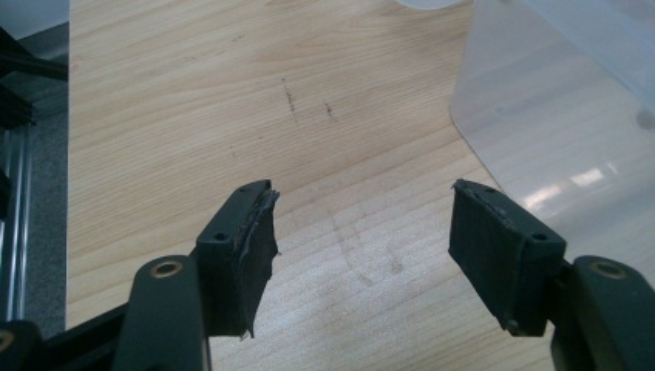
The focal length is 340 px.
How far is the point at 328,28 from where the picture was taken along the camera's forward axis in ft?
0.779

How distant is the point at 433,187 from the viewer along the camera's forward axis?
17.5 centimetres

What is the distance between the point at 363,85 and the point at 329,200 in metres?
0.080

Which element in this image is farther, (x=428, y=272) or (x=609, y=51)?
(x=428, y=272)

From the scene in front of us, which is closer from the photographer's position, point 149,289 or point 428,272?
point 149,289

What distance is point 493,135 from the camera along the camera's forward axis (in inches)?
6.27

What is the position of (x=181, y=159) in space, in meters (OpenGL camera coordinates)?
(-0.089, 0.015, -0.205)

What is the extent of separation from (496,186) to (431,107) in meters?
0.058

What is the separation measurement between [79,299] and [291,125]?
0.148 meters

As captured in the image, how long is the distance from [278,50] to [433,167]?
0.447 ft

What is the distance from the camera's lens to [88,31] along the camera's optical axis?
0.274m

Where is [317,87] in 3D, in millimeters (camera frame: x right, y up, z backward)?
(-6, 62, -215)

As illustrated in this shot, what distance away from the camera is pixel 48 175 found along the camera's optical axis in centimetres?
99.2

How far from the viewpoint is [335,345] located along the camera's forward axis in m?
0.149

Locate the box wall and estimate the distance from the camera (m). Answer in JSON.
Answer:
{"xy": [558, 147], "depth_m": 0.124}

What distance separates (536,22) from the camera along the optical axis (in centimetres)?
10.9

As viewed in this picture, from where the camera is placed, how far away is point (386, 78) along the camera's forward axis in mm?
211

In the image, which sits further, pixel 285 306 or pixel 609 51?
pixel 285 306
